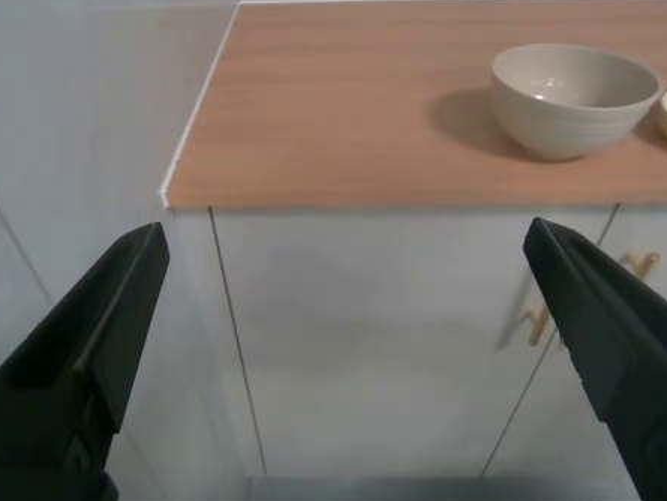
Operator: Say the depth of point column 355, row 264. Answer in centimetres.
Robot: 50.0 centimetres
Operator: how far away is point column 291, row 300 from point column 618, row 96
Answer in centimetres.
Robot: 39.8 centimetres
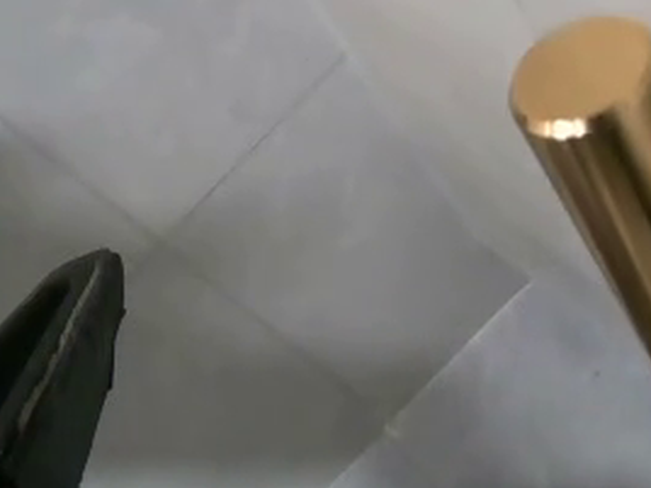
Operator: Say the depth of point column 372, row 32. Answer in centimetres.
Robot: 52.9 centimetres
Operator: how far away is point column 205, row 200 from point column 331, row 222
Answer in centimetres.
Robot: 12.2 centimetres
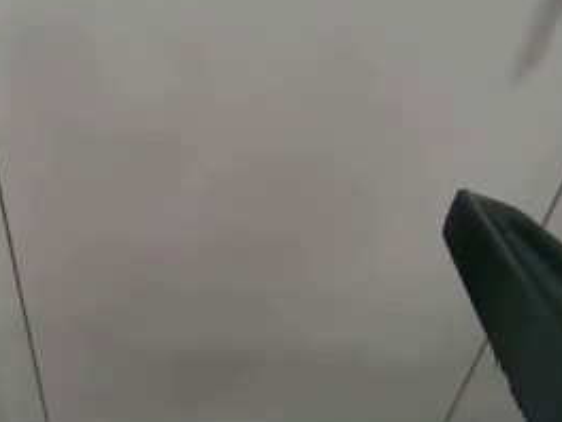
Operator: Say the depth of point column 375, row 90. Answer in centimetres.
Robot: 44.7 centimetres
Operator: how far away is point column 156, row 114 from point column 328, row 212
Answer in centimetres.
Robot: 15.0 centimetres
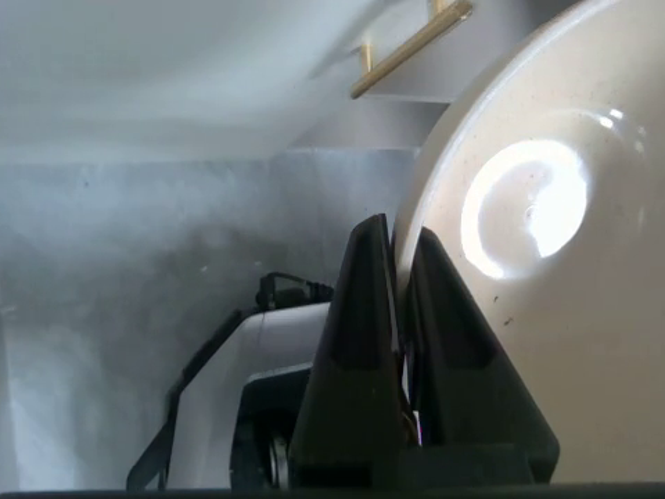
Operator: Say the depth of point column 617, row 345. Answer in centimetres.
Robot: 15.7 centimetres
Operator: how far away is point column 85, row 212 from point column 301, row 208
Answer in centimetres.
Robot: 38.3 centimetres
